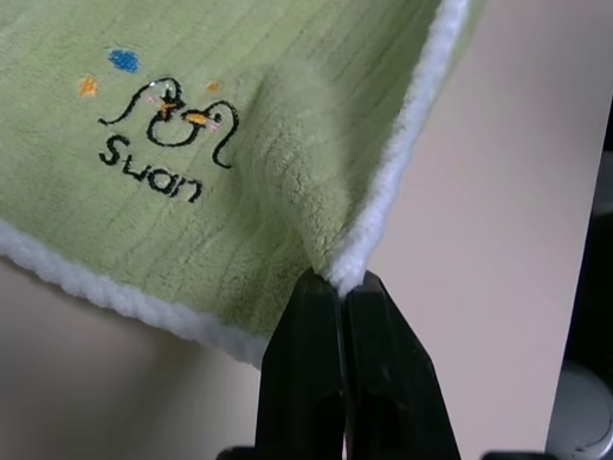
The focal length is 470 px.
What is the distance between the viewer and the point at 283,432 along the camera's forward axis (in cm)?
6.9

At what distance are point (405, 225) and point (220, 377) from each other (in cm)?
11.0

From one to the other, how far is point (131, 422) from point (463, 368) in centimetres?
14.7

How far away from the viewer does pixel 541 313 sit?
0.244 meters

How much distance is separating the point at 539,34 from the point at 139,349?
0.292 metres

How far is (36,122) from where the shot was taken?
0.152m

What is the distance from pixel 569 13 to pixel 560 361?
22.5cm

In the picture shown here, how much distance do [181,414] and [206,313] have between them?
0.050 meters

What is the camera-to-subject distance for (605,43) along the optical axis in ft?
1.038

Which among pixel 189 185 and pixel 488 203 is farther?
pixel 488 203

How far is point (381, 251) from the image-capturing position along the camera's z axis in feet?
0.712

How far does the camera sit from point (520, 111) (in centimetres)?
27.1

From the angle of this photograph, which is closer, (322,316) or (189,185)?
(322,316)

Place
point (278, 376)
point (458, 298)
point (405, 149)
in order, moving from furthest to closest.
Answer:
point (458, 298), point (405, 149), point (278, 376)

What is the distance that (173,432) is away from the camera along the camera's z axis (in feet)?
0.550

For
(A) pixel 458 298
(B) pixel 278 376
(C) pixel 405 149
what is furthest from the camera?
(A) pixel 458 298

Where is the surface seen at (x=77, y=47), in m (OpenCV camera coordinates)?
(-0.082, -0.065, 0.162)

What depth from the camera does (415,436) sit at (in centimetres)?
6.7

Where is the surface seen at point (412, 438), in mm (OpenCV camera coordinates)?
(15, 30, 67)

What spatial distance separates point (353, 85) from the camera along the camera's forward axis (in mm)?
175

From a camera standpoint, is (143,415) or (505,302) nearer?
(143,415)

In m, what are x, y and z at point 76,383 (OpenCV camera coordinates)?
(-0.080, 0.054, 0.159)
